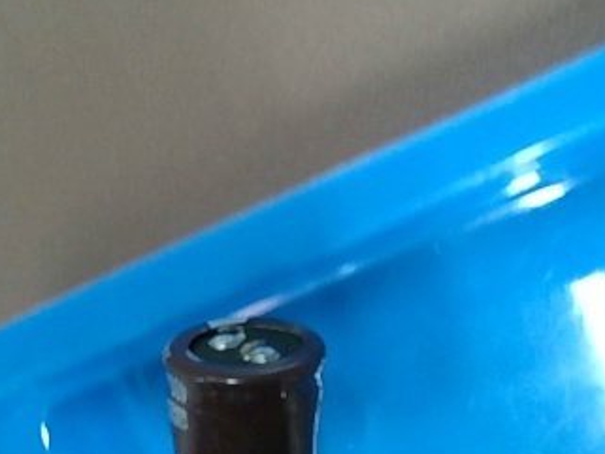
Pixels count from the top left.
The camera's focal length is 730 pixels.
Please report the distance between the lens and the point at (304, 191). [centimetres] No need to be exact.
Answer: That's 14 cm.
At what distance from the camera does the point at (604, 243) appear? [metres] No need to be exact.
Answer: Roughly 0.16 m.
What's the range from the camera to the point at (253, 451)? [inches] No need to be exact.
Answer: 5 in, roughly.
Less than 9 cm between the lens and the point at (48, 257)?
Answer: no
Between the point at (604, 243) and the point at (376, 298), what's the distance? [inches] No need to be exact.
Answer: Close to 2 in.
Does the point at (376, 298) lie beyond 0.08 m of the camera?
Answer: yes
